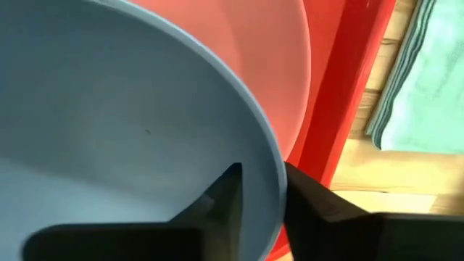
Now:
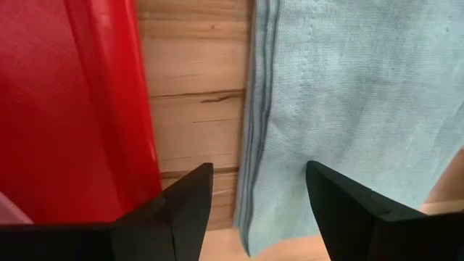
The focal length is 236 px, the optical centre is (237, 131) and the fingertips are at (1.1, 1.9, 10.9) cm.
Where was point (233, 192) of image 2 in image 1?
[371, 109]
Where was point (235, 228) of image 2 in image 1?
[367, 136]
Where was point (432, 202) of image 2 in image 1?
out of view
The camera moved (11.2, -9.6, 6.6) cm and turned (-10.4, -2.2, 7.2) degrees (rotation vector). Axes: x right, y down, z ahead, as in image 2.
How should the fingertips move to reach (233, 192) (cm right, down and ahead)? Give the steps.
In image 1: (371, 109)
Lens distortion: small
Corrected for the turn = (371, 109) rotated by (10.4, 2.2, -7.2) degrees = (382, 45)
Disparity in x = 382 - 233 = 149 px
Pixels from centre = 382 - 237 = 145 px
Depth = (focal length * move right - pixels from centre * move ahead) / disparity = (236 * 11.2 - 145 * 6.6) / 149 = (2643.2 - 957) / 149 = 1686.2 / 149 = 11.3 cm
Right of the camera = (x - centre x) * depth / focal length = (233 - 237) * 11.3 / 236 = -0.2 cm
Down from the camera = (y - centre y) * depth / focal length = (192 - 131) * 11.3 / 236 = 2.9 cm
Offset = (right, down, depth) - fingertips = (-0.2, 2.9, 11.3) - (1.1, 1.9, 10.9) = (-1.3, 1.0, 0.4) cm
Between the fingers? maybe
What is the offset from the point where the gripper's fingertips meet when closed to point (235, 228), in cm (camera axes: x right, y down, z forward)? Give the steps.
In image 1: (367, 136)
Lens distortion: small
Corrected for the turn = (367, 136) rotated by (10.4, 2.2, -7.2) degrees = (379, 75)
Disparity in y = 75 - 228 = -153 px
Pixels from centre = 75 - 131 = -56 px
Depth = (focal length * move down - pixels from centre * move ahead) / disparity = (236 * (-9.6) - (-56) * 6.6) / (-153) = (-2265.6 - (-369.6)) / (-153) = -1896 / (-153) = 12.4 cm
Right of the camera = (x - centre x) * depth / focal length = (235 - 237) * 12.4 / 236 = -0.1 cm
Down from the camera = (y - centre y) * depth / focal length = (228 - 131) * 12.4 / 236 = 5.1 cm
Offset = (right, down, depth) - fingertips = (-0.1, 5.1, 12.4) - (1.1, 1.9, 10.9) = (-1.2, 3.2, 1.5) cm
Between the fingers? no
